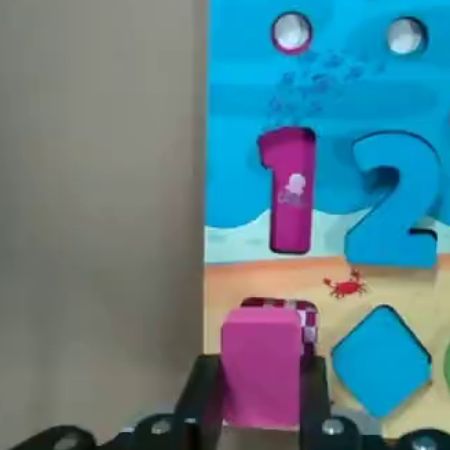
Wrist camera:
Prompt: Judging by the image, how wide do you think the blue diamond is? Answer in a sentence.
Response: The span of the blue diamond from edge to edge is 27 mm.

Prompt: So how far is the toy board at (249, 80) from the pink block at (263, 358)? Answer in a sentence.
Response: Measured in 3D, the distance from the toy board to the pink block is 80 mm.

Prompt: How far does the camera sit from the toy board? Answer in a sentence.
Response: The range from the camera to the toy board is 157 mm.

